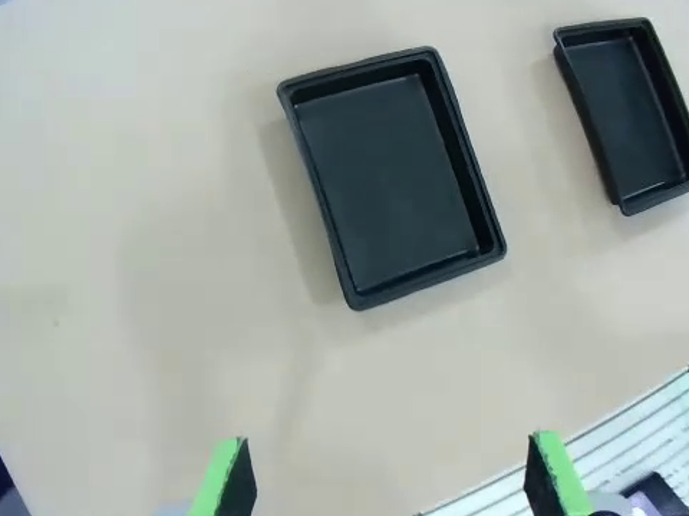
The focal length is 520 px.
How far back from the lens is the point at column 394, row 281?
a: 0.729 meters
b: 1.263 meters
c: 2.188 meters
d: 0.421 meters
d

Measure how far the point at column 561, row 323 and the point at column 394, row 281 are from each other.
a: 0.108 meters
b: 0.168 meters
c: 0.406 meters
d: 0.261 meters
b

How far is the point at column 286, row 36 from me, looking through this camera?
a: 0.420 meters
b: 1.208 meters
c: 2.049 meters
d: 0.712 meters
a

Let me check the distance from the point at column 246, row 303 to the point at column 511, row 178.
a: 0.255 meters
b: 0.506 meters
a

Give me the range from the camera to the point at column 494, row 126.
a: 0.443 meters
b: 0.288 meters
a

